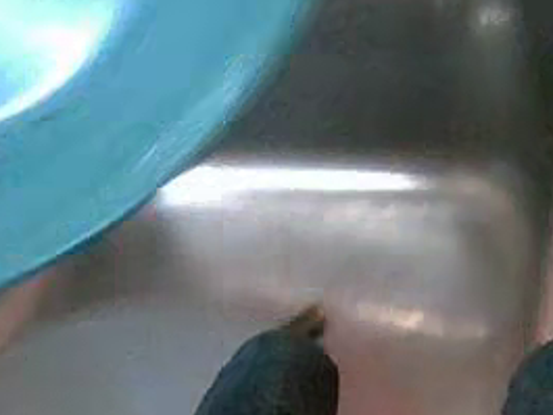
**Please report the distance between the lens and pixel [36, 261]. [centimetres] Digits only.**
15.1

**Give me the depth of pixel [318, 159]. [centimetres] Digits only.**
51.8

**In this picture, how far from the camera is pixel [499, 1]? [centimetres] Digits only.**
40.5

